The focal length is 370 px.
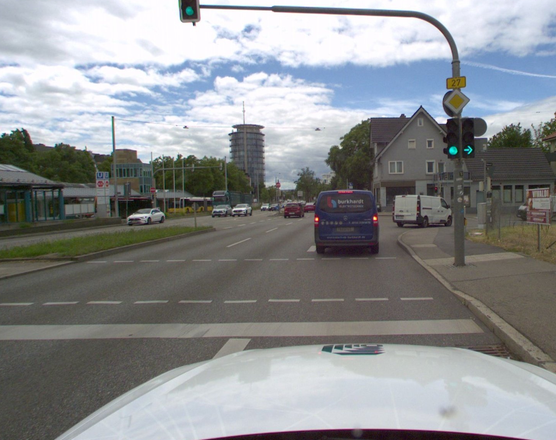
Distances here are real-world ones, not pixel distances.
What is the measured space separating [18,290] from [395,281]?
6.92 meters

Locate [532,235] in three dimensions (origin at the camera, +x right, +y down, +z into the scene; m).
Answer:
(8.47, 0.54, 11.10)

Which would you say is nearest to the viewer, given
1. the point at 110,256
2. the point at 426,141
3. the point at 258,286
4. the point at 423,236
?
the point at 258,286

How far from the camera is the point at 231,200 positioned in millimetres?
64789

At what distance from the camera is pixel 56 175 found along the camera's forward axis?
8208 cm

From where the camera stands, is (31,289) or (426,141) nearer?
(31,289)

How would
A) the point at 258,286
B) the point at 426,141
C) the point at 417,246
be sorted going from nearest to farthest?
the point at 258,286 → the point at 417,246 → the point at 426,141

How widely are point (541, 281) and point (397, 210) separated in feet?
52.6

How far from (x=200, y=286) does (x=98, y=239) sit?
8353 millimetres

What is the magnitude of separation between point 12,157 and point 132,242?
66945 millimetres

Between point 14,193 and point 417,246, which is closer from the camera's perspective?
point 417,246

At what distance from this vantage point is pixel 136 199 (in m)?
55.8

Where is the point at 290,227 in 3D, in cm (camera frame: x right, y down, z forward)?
(95, 44, 2241)

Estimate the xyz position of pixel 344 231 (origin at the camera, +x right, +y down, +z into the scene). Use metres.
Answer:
(1.86, 0.31, 9.99)

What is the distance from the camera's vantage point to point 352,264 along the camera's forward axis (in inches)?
356

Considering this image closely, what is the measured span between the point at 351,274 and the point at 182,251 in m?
6.74

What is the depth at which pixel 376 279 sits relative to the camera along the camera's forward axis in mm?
7211

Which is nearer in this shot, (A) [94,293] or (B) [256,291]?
(B) [256,291]

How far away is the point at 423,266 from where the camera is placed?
26.8 feet

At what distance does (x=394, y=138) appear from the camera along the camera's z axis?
4069 centimetres

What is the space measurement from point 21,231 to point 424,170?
3622 centimetres

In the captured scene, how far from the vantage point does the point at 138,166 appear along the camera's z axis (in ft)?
228

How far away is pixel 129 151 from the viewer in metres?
73.3
